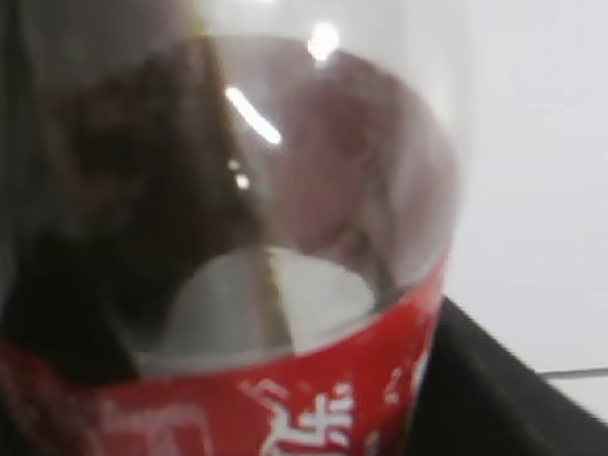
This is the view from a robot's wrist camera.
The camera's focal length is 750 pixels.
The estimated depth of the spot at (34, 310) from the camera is 7.3 centimetres.
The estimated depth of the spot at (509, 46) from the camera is 50.5 centimetres.
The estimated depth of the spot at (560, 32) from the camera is 50.9 centimetres.
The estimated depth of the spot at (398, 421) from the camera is 8.9 centimetres.
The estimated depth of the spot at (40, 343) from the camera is 7.5 centimetres.
